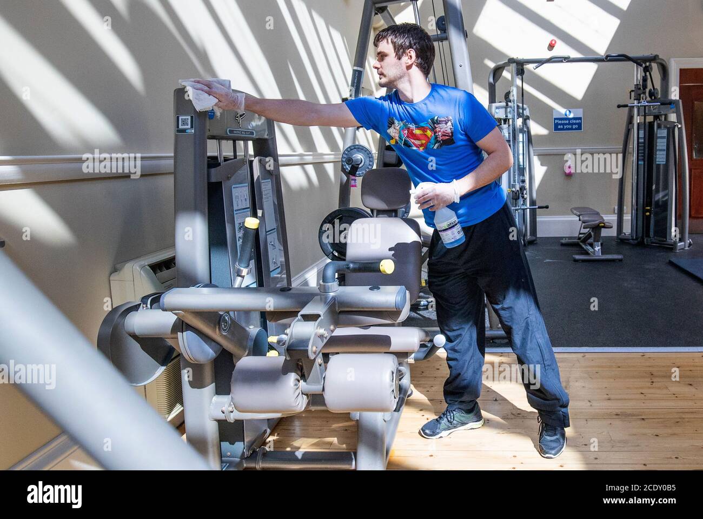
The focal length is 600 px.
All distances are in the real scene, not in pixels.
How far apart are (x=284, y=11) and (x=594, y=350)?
9.53 feet

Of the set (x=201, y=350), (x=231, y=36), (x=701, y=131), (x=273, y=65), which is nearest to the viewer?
(x=201, y=350)

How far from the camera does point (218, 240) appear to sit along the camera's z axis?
6.79 ft

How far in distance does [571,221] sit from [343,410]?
668 centimetres

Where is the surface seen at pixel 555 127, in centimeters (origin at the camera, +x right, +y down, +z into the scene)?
(249, -162, 737)

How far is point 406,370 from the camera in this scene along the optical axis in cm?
216

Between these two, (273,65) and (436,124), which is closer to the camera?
(436,124)

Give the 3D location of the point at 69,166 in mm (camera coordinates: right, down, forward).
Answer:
(-897, -297, 1916)

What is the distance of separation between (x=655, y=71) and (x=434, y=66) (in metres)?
2.63

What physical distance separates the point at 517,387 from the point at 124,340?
1.91 m

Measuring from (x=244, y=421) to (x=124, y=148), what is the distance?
1.09 m

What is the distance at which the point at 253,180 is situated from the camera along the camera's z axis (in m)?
2.32

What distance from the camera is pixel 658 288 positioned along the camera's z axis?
4.65 meters

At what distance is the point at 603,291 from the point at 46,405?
4725mm

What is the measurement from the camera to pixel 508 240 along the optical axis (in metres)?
2.14

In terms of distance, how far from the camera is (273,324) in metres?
2.56

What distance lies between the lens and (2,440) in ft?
5.41

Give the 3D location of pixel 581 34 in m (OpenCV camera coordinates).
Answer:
(2.75, -2.69, 7.19)

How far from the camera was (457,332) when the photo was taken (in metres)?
2.32

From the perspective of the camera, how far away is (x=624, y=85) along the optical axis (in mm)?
7223

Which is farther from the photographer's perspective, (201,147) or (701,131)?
(701,131)

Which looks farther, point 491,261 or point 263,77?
point 263,77

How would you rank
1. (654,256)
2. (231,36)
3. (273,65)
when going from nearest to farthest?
(231,36) → (273,65) → (654,256)
